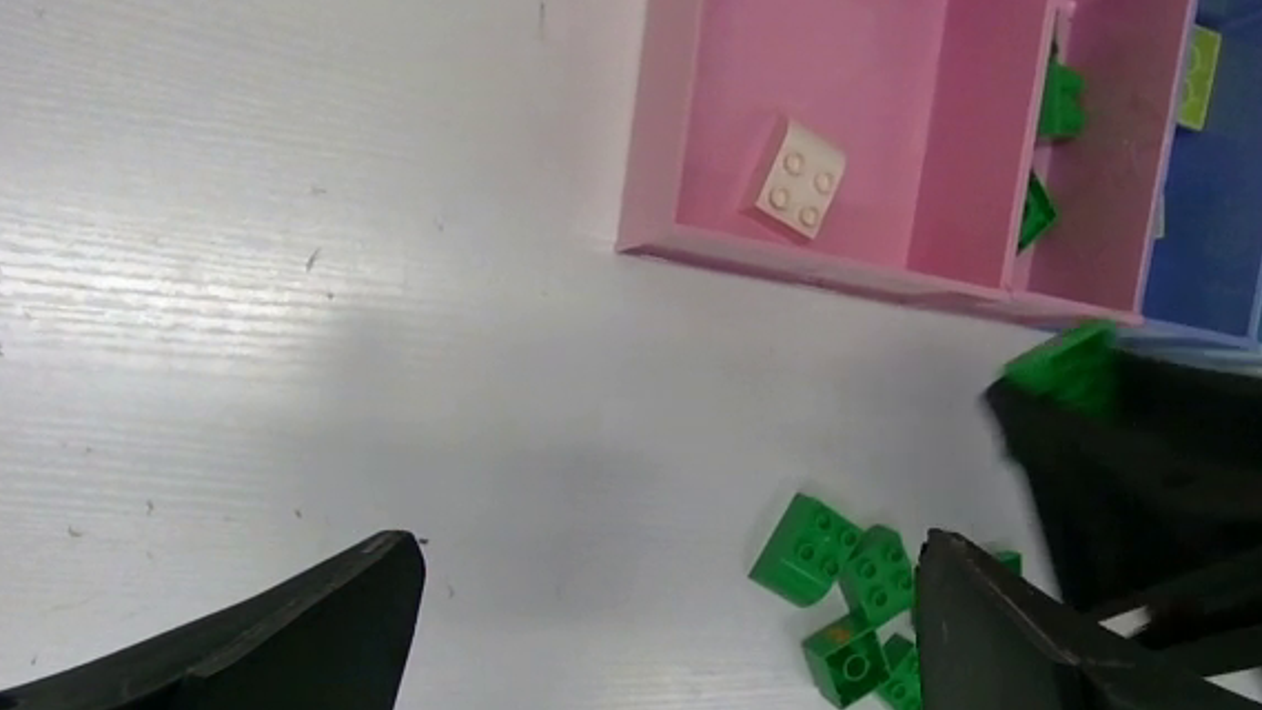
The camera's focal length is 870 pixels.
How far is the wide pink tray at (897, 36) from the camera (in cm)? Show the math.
True size ≈ 23.1 cm
Edge pixels: (644, 61), (1167, 130)
Apparent size = √((1167 − 644)² + (130 − 61)²) = 528 px
Depth = focal length × true size / apparent size = 870 × 23.1 / 528 = 38.1 cm
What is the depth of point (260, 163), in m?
0.321
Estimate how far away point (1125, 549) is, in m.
0.247
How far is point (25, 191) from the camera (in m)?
0.298
